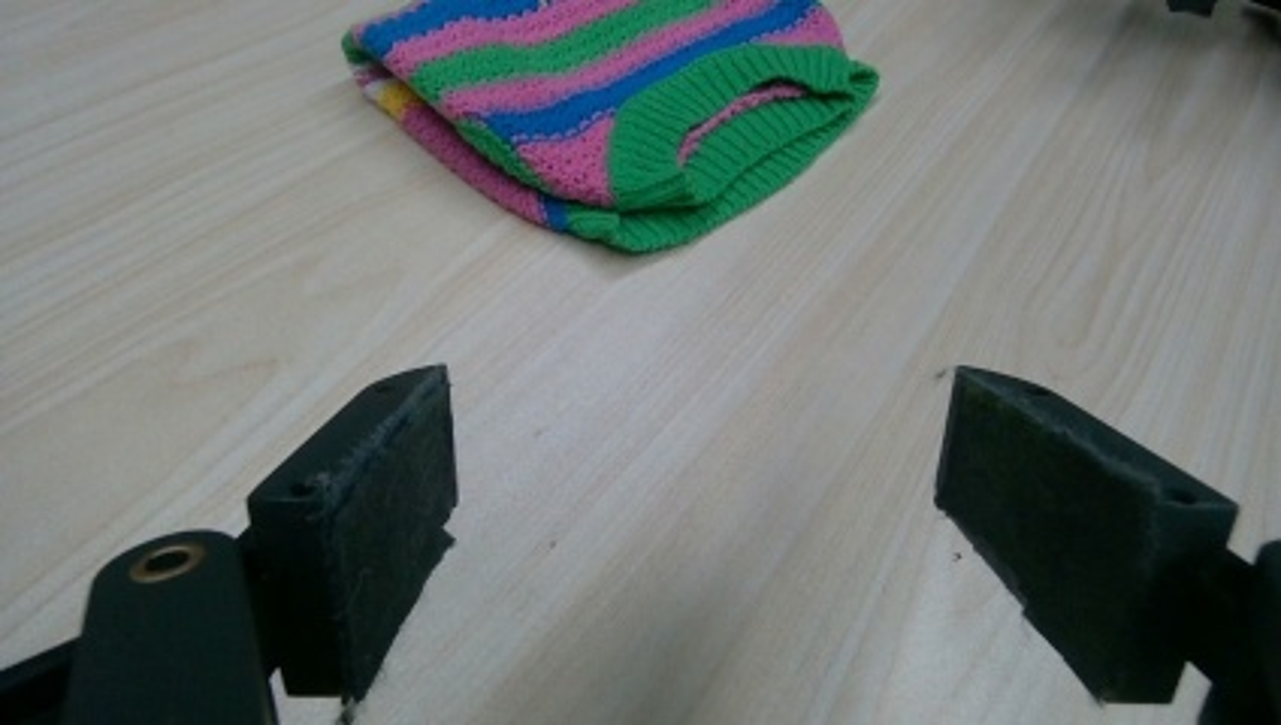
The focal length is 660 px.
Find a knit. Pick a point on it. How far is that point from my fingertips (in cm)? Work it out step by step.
Where the fingertips would meet: pixel (696, 406), depth ~ 11.4 cm
Knit: pixel (623, 113), depth ~ 21.5 cm
Forward = object depth - fingertip depth = 21.5 - 11.4 = 10.1 cm
Right of the fingertips ~ -1.5 cm
Down from the fingertips ~ -8.9 cm
Distance = sqrt(forward**2 + right**2 + down**2) = sqrt(10.1**2 + (-1.5)**2 + (-8.9)**2) = 13.5 cm
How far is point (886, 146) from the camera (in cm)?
24.3
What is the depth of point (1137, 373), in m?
0.19
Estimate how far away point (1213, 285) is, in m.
0.21
